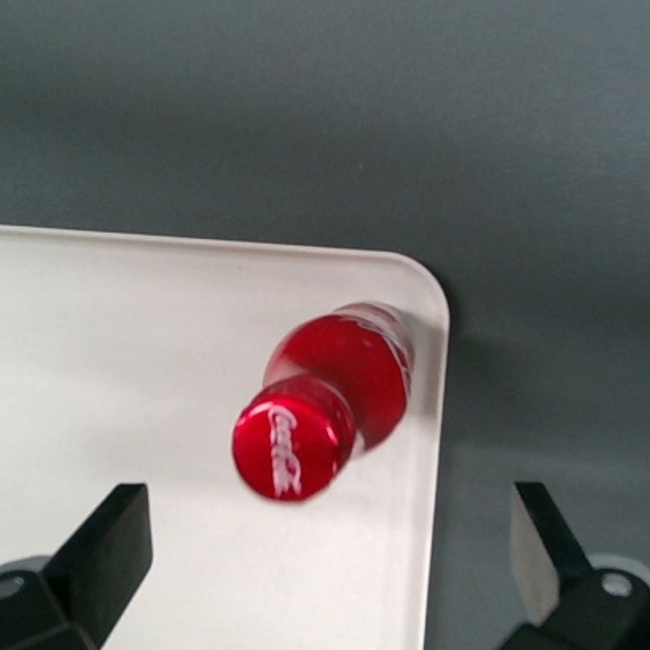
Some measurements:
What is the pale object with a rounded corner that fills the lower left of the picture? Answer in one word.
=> Tray
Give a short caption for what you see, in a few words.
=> Red Coca-Cola bottle on a white tray
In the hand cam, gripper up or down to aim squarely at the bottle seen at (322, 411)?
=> Up, toward the bottle seen at (322, 411).
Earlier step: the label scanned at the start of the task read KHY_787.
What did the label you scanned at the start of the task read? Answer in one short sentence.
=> The label read KHY_787.
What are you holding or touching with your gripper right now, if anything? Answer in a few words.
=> Nothing, the jaws are empty
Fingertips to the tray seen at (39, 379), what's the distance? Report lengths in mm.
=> It's 246 mm.
